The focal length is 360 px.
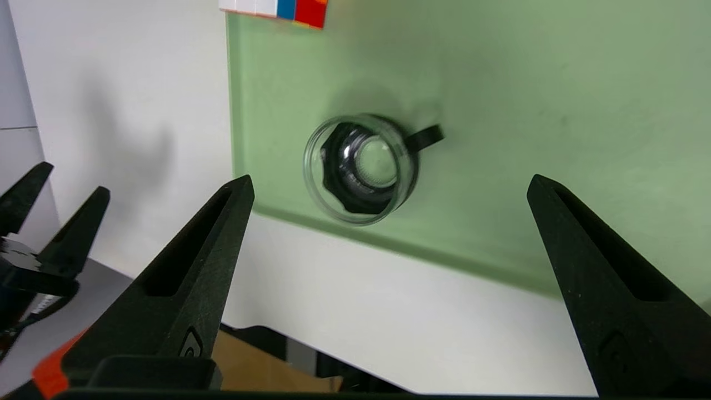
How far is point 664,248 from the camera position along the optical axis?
0.216 m

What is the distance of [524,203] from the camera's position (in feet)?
0.808

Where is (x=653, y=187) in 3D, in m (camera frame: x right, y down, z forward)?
(0.174, -0.010, 0.211)

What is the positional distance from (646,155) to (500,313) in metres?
0.143

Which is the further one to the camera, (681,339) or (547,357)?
(547,357)

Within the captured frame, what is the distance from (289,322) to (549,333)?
24.8 cm

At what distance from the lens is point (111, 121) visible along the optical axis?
45.1 centimetres

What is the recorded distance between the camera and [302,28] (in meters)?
0.293

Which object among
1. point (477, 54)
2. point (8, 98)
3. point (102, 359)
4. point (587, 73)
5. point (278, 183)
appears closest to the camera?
point (102, 359)

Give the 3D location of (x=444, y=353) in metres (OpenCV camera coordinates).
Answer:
(0.073, 0.125, 0.304)

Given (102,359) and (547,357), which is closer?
(102,359)

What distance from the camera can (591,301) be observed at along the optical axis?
8.9 cm

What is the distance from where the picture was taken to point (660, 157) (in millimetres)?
206

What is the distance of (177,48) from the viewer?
36.8cm

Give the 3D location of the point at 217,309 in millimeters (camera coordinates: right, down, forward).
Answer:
(-37, 28, 95)

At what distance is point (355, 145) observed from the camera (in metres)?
0.284

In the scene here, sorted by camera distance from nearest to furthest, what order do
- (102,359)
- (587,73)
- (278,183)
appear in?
(102,359) < (587,73) < (278,183)

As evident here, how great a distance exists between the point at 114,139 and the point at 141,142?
0.058m

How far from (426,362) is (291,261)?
0.517ft

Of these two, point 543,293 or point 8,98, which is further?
point 8,98

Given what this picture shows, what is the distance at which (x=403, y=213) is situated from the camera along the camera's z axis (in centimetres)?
29.2

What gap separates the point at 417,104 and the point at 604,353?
211 millimetres

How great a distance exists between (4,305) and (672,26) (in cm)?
48.0
